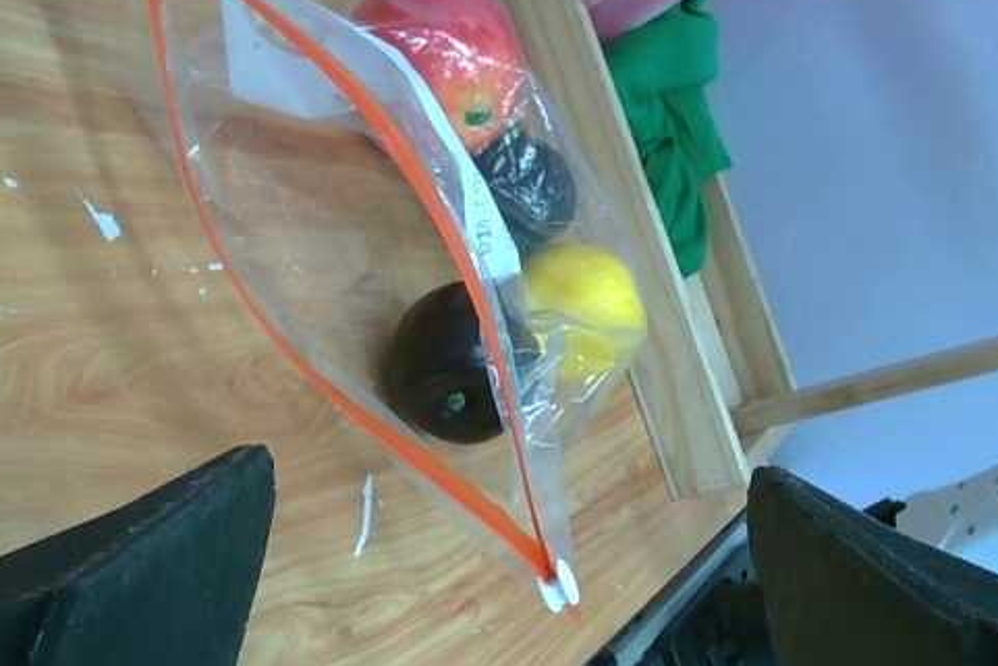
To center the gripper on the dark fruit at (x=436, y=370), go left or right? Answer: left
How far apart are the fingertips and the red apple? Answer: approx. 25.0cm
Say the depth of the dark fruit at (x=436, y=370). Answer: approx. 31.8cm
